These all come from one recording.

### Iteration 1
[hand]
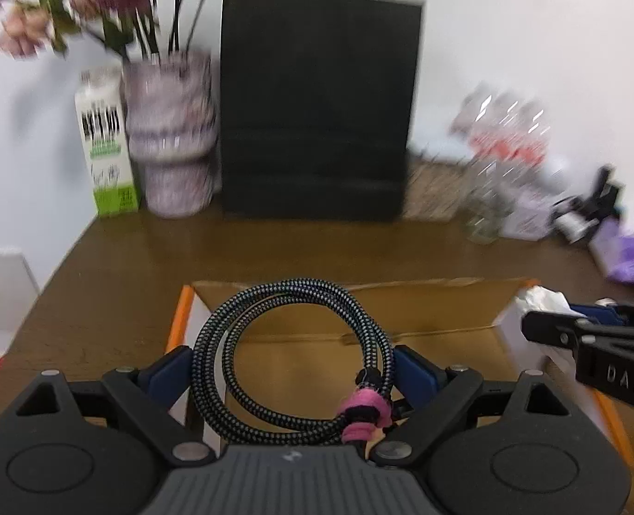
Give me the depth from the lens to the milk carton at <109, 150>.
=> 17.1 inches
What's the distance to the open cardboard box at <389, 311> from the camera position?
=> 12.6 inches
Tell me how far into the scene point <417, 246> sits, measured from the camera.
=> 18.7 inches

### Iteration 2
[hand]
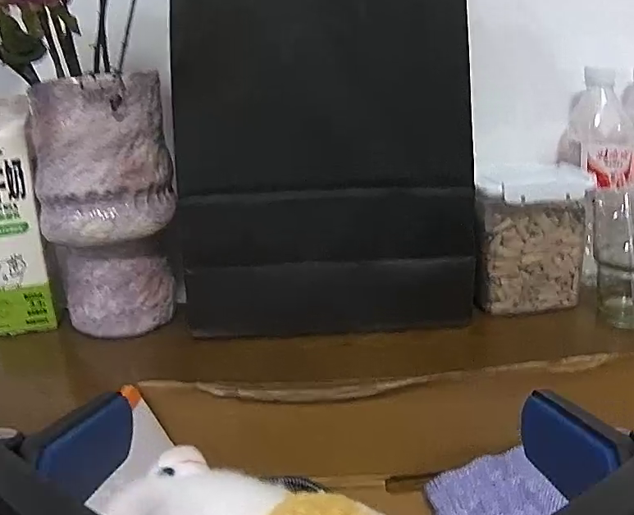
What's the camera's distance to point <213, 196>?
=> 20.3 inches
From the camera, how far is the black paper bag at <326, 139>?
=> 19.7 inches
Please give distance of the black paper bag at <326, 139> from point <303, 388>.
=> 9.8 inches

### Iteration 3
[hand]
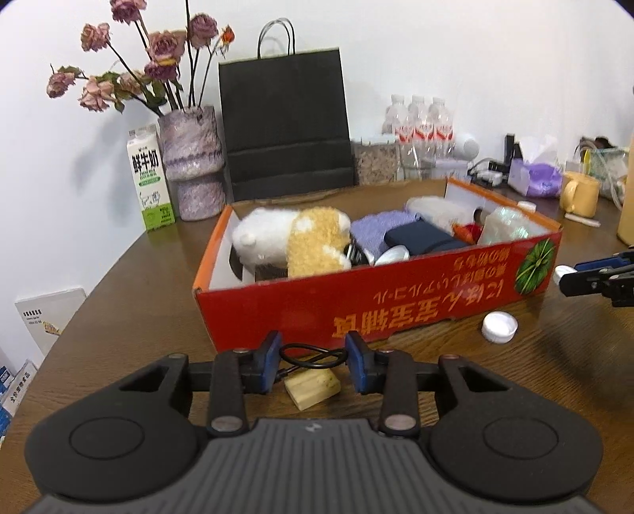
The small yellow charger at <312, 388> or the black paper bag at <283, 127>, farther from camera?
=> the black paper bag
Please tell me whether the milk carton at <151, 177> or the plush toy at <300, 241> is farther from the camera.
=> the milk carton
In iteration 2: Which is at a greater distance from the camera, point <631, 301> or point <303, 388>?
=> point <631, 301>
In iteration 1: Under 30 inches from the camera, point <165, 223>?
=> yep
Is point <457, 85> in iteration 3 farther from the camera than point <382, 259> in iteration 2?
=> yep
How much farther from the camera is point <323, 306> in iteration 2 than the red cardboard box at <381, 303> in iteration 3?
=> 13.0 inches
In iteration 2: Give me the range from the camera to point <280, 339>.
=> 21.1 inches
